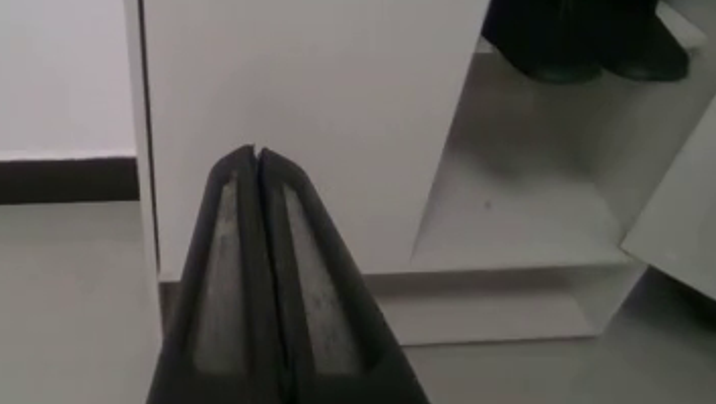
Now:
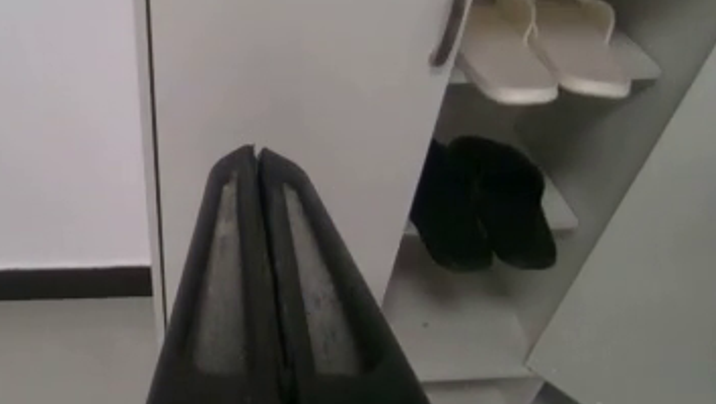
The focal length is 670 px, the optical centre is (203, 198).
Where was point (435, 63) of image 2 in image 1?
out of view
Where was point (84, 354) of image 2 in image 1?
[55, 263]
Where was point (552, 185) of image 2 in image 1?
[667, 1]
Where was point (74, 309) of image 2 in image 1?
[44, 214]
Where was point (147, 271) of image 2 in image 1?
[133, 162]
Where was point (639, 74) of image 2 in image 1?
out of view
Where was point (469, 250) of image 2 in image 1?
[567, 58]
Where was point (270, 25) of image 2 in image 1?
out of view
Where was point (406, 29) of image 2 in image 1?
out of view
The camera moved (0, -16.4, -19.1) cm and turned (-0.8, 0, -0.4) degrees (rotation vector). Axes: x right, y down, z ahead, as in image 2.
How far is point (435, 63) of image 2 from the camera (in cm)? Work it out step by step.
Match in image 1: out of view, so can't triangulate
Depth by eye ~ 49.3 cm
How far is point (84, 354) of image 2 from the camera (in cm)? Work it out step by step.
Match in image 1: (55, 263)
Lens distortion: small
With the camera's turn undone = (55, 263) rotated by (0.8, 0, 0.4) degrees = (55, 253)
Parallax in y = 253 - 354 = -101 px
Pixels from centre = 253 - 198 = 55 px
Depth = (focal length * move down - pixels from centre * move ahead) / parallax = (670 * (-16.4) - 55 * (-19.1)) / (-101) = (-10988 - (-1050.5)) / (-101) = -9937.5 / (-101) = 98.4 cm
